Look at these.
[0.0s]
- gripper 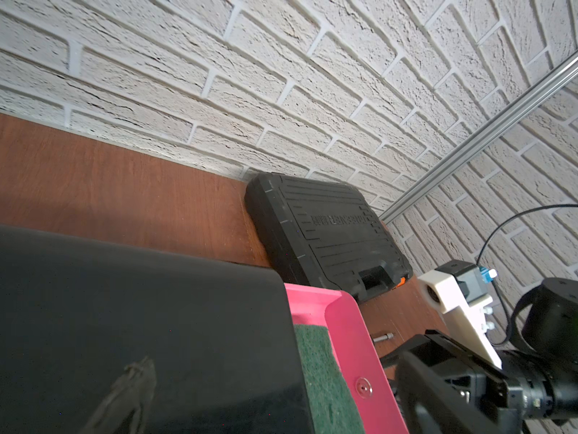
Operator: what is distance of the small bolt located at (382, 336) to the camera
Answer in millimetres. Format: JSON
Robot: {"estimate_mm": 493}
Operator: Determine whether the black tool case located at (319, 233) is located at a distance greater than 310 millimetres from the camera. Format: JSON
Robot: {"estimate": true}
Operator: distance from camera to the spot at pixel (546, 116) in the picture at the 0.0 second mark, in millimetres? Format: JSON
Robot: {"estimate_mm": 634}
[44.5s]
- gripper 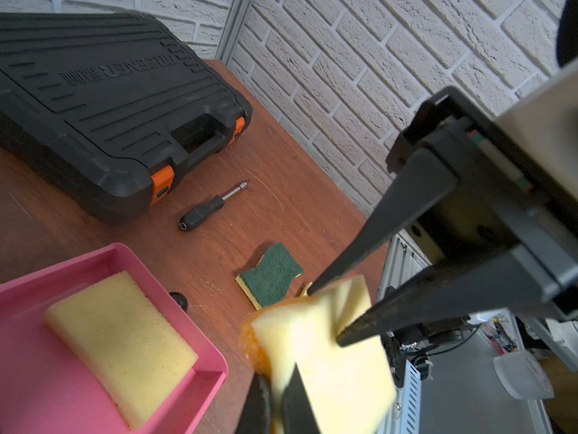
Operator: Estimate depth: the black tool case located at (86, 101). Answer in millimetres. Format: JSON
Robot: {"estimate_mm": 286}
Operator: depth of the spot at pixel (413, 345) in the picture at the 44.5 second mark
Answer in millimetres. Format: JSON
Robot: {"estimate_mm": 481}
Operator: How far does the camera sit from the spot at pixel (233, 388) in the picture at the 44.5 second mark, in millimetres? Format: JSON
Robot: {"estimate_mm": 285}
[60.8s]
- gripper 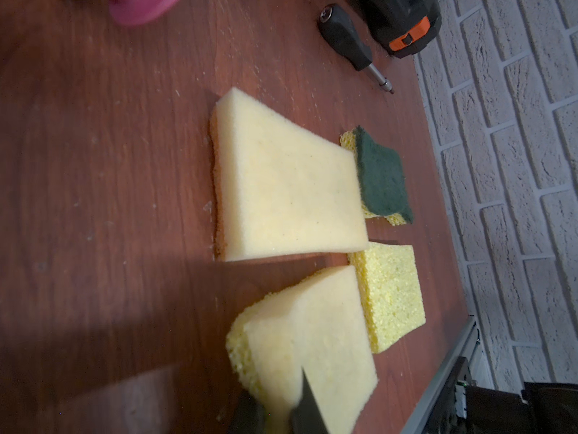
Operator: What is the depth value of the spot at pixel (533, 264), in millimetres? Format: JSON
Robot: {"estimate_mm": 494}
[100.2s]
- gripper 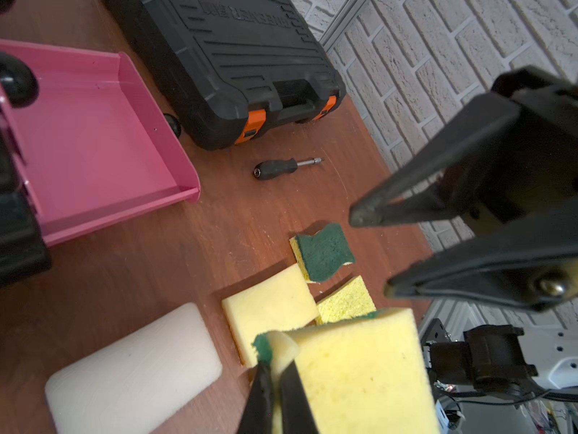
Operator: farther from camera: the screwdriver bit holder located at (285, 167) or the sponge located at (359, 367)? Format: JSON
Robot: {"estimate": "screwdriver bit holder"}
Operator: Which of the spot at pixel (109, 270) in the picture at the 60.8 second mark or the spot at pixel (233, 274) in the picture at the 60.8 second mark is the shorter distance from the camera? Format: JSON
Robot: {"estimate": "spot at pixel (109, 270) in the picture at the 60.8 second mark"}
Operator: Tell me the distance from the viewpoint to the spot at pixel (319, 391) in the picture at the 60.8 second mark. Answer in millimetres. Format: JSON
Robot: {"estimate_mm": 94}
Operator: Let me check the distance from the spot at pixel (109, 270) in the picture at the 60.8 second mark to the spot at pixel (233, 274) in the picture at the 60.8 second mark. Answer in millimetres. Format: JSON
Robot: {"estimate_mm": 49}
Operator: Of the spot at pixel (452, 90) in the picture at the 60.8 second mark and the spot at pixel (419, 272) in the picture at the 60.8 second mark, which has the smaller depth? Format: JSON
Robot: {"estimate": "spot at pixel (419, 272) in the picture at the 60.8 second mark"}
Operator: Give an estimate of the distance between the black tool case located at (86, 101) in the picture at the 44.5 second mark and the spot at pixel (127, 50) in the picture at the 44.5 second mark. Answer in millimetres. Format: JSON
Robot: {"estimate_mm": 146}
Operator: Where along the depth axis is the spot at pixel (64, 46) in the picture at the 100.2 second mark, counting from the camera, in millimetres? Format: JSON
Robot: {"estimate_mm": 272}
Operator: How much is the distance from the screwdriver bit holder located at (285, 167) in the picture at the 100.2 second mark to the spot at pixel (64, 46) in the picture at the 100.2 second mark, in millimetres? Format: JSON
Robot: {"estimate_mm": 301}
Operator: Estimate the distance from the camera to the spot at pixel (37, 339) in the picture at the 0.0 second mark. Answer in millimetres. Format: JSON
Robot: {"estimate_mm": 94}
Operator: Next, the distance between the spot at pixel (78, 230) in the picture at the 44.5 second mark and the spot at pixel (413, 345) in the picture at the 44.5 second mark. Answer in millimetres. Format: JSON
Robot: {"estimate_mm": 578}
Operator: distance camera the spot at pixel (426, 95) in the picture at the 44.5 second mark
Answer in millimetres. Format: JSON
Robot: {"estimate_mm": 571}
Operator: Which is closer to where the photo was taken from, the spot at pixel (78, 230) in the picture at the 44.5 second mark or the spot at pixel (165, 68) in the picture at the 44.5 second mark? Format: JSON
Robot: {"estimate": "spot at pixel (78, 230) in the picture at the 44.5 second mark"}
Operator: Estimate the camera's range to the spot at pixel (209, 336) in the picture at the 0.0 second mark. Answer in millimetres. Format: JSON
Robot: {"estimate_mm": 133}
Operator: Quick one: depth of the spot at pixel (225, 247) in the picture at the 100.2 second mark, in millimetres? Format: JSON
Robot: {"estimate_mm": 299}
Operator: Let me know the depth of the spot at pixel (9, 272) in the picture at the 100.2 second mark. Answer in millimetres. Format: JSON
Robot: {"estimate_mm": 146}
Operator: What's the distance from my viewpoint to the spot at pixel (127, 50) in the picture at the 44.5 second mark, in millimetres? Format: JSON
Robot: {"estimate_mm": 377}
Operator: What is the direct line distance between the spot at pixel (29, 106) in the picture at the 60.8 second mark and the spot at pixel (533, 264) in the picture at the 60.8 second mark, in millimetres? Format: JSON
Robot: {"estimate_mm": 707}
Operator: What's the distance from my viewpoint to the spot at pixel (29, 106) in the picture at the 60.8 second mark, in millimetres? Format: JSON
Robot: {"estimate_mm": 72}
